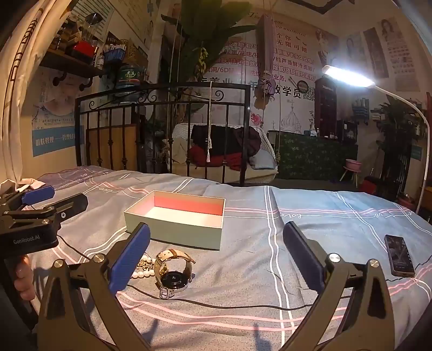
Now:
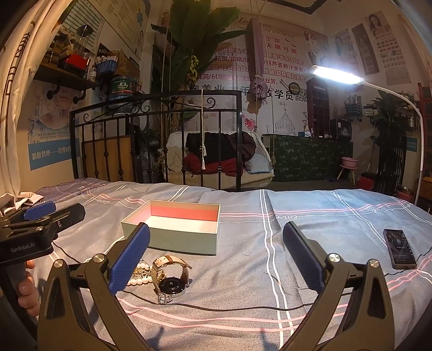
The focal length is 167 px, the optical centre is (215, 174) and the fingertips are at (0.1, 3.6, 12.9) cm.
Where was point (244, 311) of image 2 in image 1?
[248, 309]
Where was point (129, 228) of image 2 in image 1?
[132, 218]
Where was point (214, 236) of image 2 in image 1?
[218, 231]
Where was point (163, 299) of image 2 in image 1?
[165, 294]
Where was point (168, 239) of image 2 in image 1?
[172, 232]
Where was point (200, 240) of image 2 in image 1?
[204, 234]
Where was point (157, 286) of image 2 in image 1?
[159, 279]
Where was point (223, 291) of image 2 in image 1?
[226, 288]
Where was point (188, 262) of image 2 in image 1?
[192, 256]
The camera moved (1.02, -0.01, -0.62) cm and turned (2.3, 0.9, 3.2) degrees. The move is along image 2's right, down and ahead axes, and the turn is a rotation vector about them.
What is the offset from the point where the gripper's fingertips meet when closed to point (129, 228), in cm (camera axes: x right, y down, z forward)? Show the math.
Same point in image 1: (132, 218)
Lens distortion: too large to triangulate
Depth ≈ 29.1 cm
Right of the camera ≈ -17.3 cm
Down from the camera ≈ 10.9 cm
Offset = (right, down, depth) − fingertips = (-17.3, 10.9, 29.1) − (0.1, 3.6, 12.9) = (-17.4, 7.3, 16.2) cm
Between the fingers? no
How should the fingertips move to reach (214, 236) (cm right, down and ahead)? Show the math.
Same point in image 1: (218, 231)
Lens distortion: small
Without the rotation = (218, 231) rotated by (-2.3, -0.9, -3.2) degrees = (219, 238)
Disparity in x = 219 − 214 = 5 px, too small to triangulate
Depth ≈ 27.9 cm
Right of the camera ≈ -0.2 cm
Down from the camera ≈ 10.9 cm
Offset = (right, down, depth) − fingertips = (-0.2, 10.9, 27.9) − (0.1, 3.6, 12.9) = (-0.3, 7.3, 15.0) cm
Between the fingers? no
